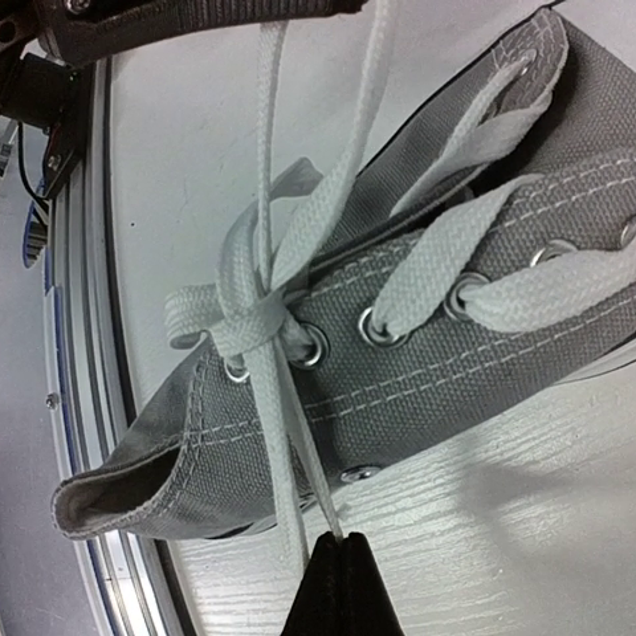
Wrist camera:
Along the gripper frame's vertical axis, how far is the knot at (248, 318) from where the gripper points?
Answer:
Shift 2.0 in up to line up.
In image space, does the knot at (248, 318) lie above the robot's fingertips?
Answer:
Yes.
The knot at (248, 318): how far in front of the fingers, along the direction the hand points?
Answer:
About 0.6 in.
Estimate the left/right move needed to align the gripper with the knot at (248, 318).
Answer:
From here, 0.8 in to the left.
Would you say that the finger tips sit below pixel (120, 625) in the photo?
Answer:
No.
